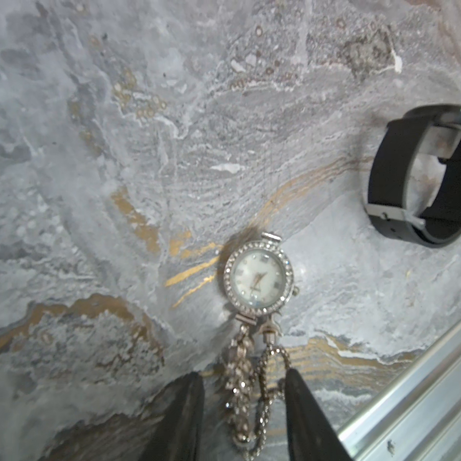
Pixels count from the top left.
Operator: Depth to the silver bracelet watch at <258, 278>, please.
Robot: 3.7 inches
